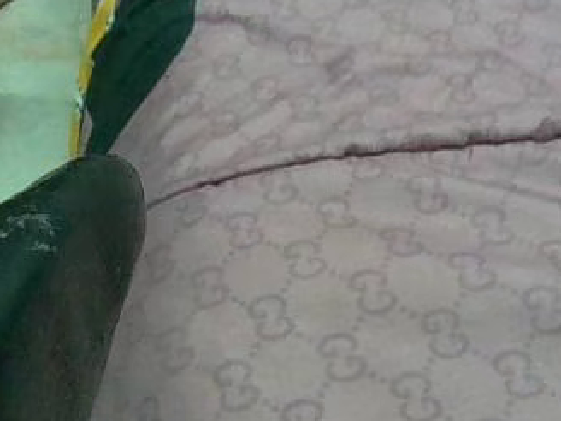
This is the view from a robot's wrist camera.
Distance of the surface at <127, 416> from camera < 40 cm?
yes

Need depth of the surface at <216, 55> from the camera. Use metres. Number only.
0.306

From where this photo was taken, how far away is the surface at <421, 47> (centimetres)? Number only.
29.3

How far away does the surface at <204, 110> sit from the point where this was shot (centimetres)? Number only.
28.9

